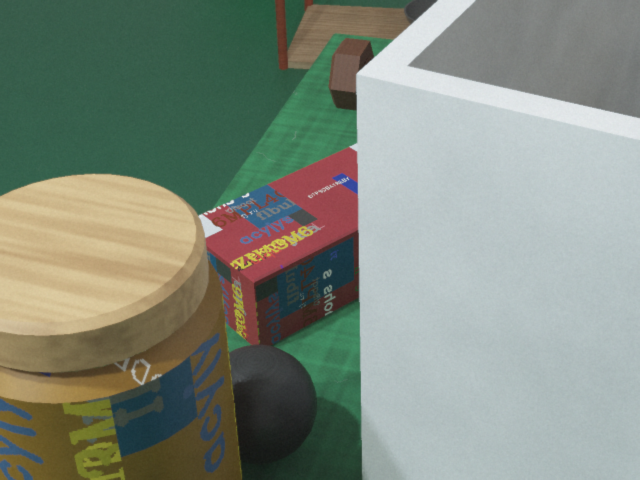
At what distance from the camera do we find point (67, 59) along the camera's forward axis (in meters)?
1.974

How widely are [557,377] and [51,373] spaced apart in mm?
119

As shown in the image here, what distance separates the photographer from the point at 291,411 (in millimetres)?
365

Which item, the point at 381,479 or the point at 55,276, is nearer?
the point at 55,276

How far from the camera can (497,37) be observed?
11.90 inches

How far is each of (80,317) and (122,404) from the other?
25 millimetres

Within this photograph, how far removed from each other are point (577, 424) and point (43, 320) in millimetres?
129

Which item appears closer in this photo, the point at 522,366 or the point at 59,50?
the point at 522,366

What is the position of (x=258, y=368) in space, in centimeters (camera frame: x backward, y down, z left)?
(-36.7, 4.2, 2.0)

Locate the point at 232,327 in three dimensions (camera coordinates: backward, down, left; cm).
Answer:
(-44.2, 3.4, 3.4)

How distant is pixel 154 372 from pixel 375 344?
6.1 centimetres

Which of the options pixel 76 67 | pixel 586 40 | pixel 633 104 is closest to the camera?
pixel 586 40

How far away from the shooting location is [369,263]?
11.02 inches

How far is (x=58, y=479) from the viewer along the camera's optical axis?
275mm

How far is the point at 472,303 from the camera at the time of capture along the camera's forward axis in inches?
10.62

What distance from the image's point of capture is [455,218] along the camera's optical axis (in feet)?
0.848

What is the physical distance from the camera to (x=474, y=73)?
294mm
